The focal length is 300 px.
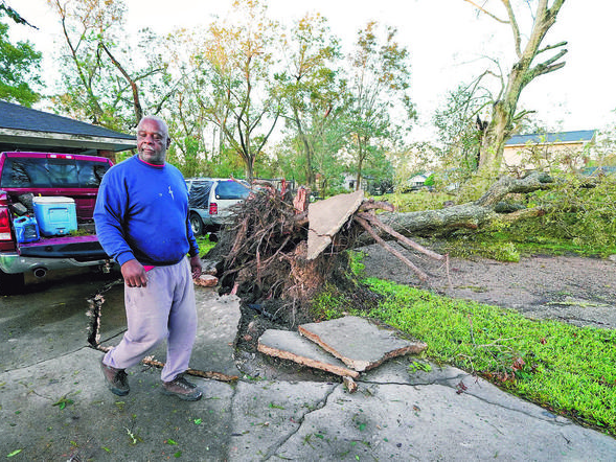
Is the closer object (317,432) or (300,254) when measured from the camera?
(317,432)

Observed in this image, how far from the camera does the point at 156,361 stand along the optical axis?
249 cm

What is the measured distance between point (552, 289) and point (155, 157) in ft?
18.7

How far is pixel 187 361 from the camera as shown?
7.05 feet

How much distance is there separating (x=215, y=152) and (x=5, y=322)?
84.1ft

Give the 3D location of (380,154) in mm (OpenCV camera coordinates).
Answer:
(6173, -6580, 25894)

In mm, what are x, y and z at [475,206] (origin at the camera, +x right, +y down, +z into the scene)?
(3688, -543, 6669)

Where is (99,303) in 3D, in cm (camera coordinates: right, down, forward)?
(-263, 92, 383)

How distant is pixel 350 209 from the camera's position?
298 cm

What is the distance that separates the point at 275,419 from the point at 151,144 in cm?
193

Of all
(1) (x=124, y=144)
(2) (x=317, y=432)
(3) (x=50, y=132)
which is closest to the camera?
(2) (x=317, y=432)

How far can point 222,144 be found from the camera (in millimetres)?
26152

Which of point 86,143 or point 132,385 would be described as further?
point 86,143

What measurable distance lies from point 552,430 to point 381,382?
3.47ft

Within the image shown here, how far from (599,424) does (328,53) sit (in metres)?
22.8

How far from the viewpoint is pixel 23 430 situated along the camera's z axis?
179 centimetres

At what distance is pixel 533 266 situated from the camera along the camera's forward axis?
5973 mm

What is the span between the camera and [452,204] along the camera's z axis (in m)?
8.56

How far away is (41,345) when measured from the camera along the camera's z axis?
2.79 meters

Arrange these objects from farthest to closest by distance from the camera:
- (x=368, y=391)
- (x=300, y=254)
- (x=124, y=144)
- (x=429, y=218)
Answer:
1. (x=124, y=144)
2. (x=429, y=218)
3. (x=300, y=254)
4. (x=368, y=391)

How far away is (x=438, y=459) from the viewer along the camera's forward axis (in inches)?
65.3

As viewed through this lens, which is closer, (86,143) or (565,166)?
(565,166)

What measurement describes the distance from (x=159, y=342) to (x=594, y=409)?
2.93 meters
